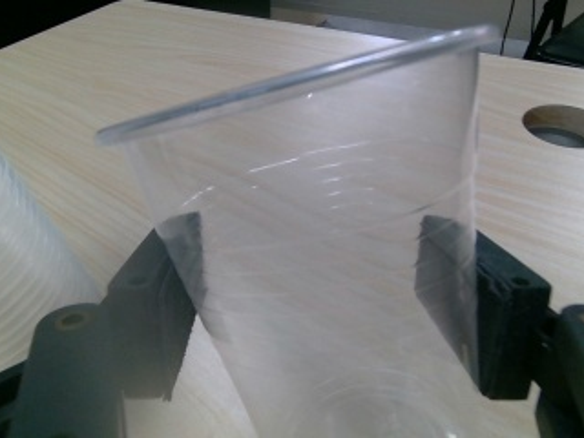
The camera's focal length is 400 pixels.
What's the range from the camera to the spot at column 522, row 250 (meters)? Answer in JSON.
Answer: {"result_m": 0.192}
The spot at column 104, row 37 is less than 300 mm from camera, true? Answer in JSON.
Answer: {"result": false}
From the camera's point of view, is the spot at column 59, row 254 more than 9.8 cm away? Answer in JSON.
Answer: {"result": true}
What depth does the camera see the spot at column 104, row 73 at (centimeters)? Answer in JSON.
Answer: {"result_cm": 37.0}
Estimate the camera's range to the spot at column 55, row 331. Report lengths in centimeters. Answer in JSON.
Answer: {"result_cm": 6.1}
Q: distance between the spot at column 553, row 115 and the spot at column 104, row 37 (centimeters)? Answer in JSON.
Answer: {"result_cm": 44.7}
